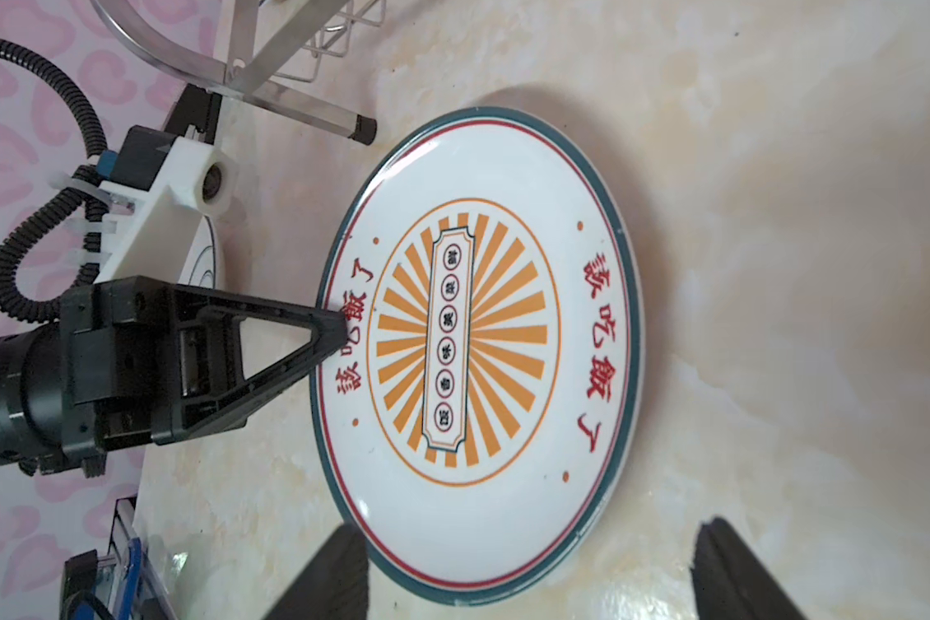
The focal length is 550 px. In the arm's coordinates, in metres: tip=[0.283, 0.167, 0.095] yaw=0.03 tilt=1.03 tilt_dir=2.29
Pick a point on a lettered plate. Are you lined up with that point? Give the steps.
Lettered plate: at (476, 395)
Going straight down, the gripper lands at: (748, 491)
Offset right in the image ~ -0.106 m
Offset up in the image ~ 0.024 m
Image right, in the arm's axes = (cos(yaw), sin(yaw)) = (cos(0.03), sin(0.03)) = (1.000, 0.030)
Image up, in the arm's axes = (-sin(yaw), cos(yaw)) = (-0.030, 1.000)
Move = offset right * image right + offset up * image up = -0.106 * (1.000, 0.030) + 0.024 * (-0.030, 1.000) = (-0.107, 0.021) m
Target = tip + move = (0.283, 0.167) + (-0.107, 0.021) = (0.176, 0.188) m
Length of the move = sqrt((-0.107)**2 + 0.021**2) = 0.109 m
Lined up (within 0.02 m)? 0.109 >= 0.02, so no
